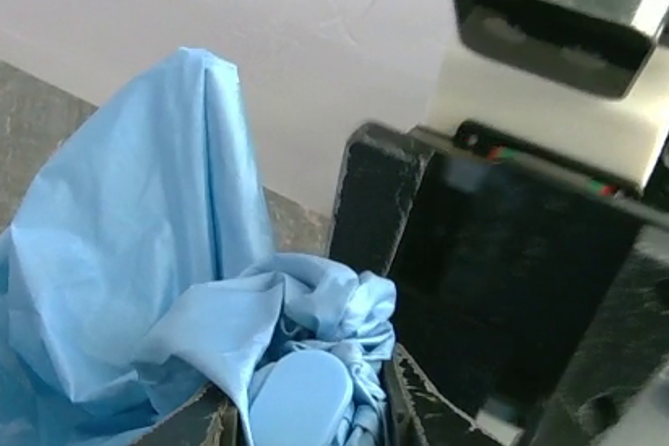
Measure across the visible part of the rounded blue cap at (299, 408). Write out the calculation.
Real size: about 1.6 cm
Edge pixels: (252, 408), (348, 408)
Apparent size = 348 - 252 = 96 px
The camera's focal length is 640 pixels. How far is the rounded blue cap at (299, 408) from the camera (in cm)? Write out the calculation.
Distance from the camera = focal length * real size / apparent size = 640 * 1.6 / 96 = 10.7 cm
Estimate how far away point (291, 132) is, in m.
0.747
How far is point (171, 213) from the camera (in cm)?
20.8
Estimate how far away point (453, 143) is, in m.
0.164
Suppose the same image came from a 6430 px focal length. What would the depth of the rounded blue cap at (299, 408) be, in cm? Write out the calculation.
Distance from the camera = focal length * real size / apparent size = 6430 * 1.6 / 96 = 107.2 cm
